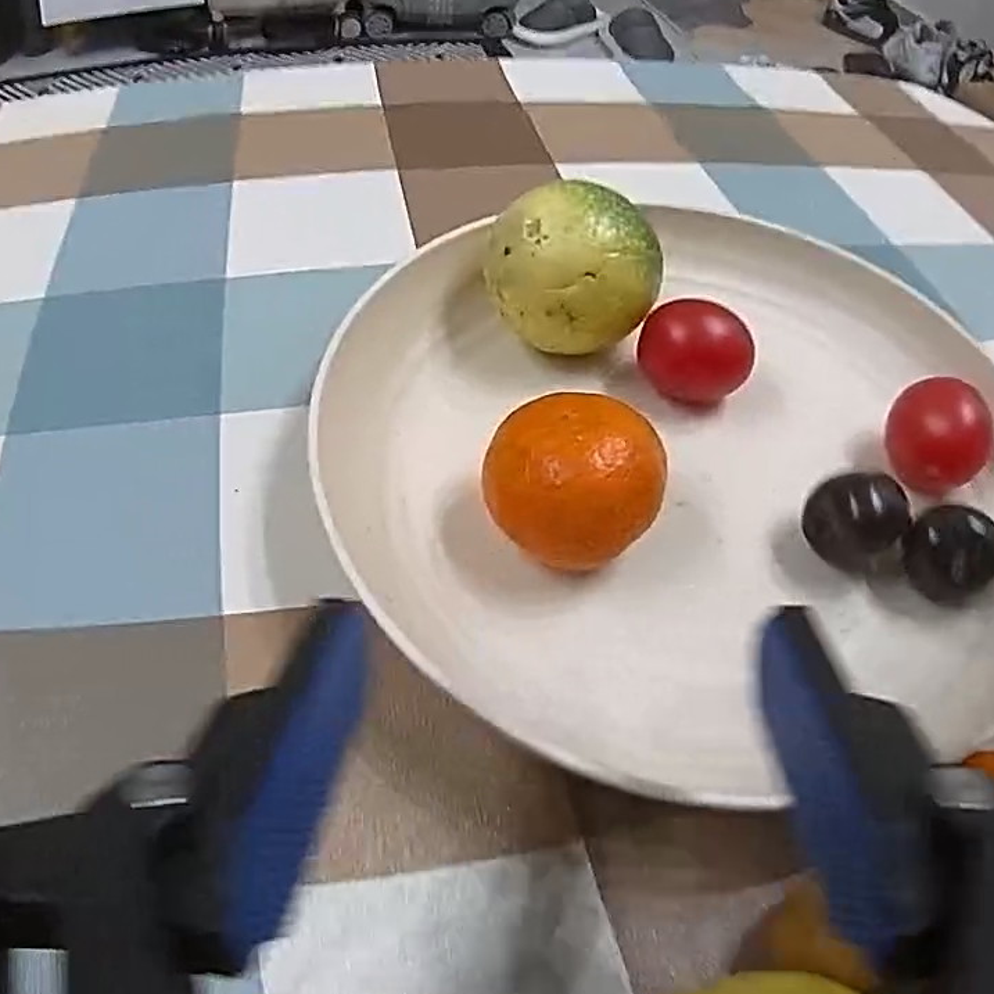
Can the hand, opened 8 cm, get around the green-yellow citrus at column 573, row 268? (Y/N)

Y

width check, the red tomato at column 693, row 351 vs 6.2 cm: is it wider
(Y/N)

N

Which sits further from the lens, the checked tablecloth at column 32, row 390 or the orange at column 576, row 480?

the checked tablecloth

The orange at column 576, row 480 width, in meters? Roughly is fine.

0.04 m

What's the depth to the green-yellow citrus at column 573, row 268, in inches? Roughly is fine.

9 in

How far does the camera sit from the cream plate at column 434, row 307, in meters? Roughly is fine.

0.24 m

